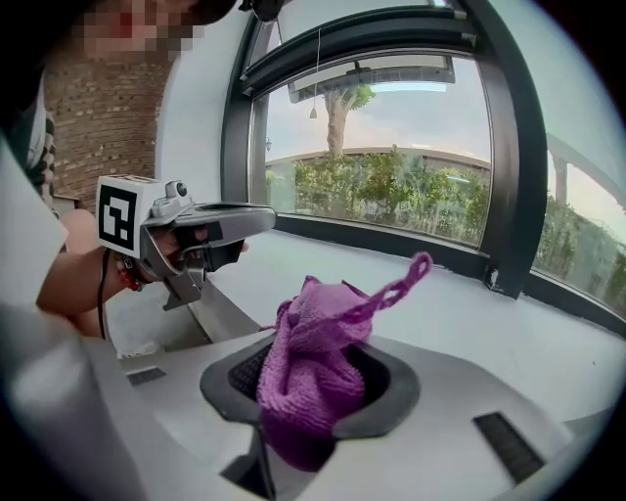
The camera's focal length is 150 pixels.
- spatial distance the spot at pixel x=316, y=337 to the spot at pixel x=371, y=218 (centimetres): 39.6
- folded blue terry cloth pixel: not in frame
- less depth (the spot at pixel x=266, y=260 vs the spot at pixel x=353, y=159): spot at pixel x=266, y=260
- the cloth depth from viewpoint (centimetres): 7.2
